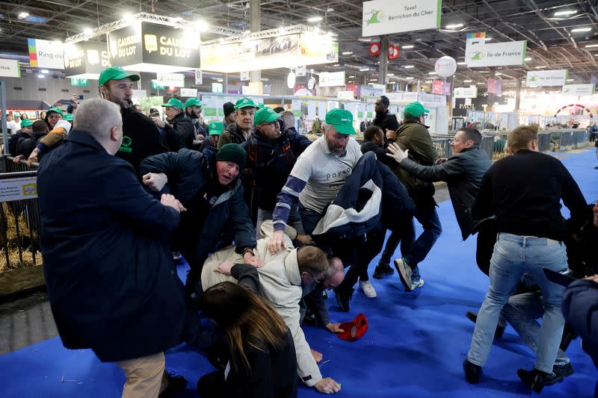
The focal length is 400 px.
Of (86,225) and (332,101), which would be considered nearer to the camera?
(86,225)

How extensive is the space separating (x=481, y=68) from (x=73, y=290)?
37.8 m

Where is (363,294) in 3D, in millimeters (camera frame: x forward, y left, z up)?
(4234, -687, -1017)

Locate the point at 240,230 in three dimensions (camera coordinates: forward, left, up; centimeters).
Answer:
(291, 43, -23)

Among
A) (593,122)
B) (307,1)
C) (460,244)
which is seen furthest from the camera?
(593,122)

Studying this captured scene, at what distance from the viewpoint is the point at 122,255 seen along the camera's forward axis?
171 cm

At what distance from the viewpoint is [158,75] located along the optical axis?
17.8 metres

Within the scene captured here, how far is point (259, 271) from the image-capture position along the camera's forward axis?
2.59m

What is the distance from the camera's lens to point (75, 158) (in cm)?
161

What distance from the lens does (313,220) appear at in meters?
3.36

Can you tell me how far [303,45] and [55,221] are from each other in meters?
11.4

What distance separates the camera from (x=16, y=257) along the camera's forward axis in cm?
445

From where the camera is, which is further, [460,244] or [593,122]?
[593,122]

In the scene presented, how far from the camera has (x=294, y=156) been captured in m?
3.61

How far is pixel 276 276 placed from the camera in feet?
8.36

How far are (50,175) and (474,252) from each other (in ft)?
17.8

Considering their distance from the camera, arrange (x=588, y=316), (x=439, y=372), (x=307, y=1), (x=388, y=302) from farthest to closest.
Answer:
1. (x=307, y=1)
2. (x=388, y=302)
3. (x=439, y=372)
4. (x=588, y=316)

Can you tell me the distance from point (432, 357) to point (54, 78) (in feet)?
108

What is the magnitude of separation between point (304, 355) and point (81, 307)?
4.50ft

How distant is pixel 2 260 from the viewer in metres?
4.41

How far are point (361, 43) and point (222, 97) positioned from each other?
18675 millimetres

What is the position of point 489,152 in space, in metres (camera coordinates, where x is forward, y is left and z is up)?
(12.94, -6.20, 1.50)
